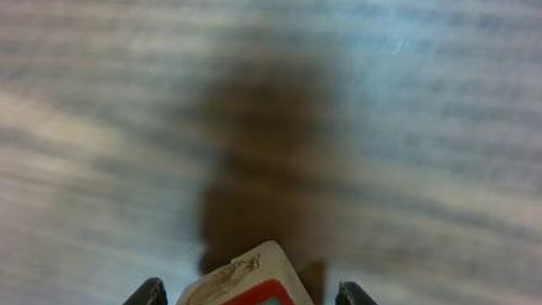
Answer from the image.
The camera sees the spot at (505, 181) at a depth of 11.0 centimeters.
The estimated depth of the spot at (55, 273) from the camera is 12.0 centimeters.
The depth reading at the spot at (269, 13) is 10.7 centimeters.
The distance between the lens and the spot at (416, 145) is 11.0 centimeters.
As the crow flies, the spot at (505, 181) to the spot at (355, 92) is 4.7 centimeters.
